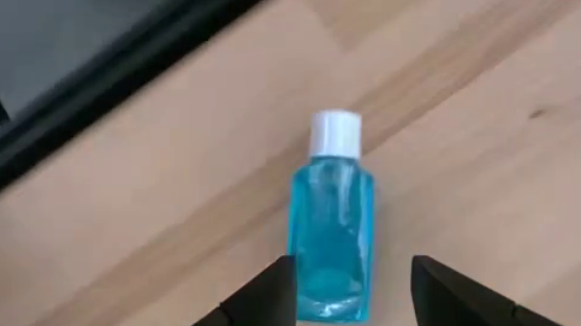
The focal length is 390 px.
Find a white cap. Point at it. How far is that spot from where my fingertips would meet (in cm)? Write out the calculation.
Where the fingertips would meet: at (359, 272), depth: about 10.9 cm
White cap: at (336, 135), depth: about 16.8 cm
Ahead = object depth - fingertip depth = 16.8 - 10.9 = 5.9 cm
Right of the fingertips: about -0.4 cm
Down from the fingertips: about -4.9 cm
Total distance = sqrt(ahead^2 + right^2 + down^2) = sqrt(5.9^2 + (-0.4)^2 + (-4.9)^2) = 7.7 cm
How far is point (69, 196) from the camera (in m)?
0.204
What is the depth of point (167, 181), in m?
0.198
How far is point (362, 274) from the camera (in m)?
0.168
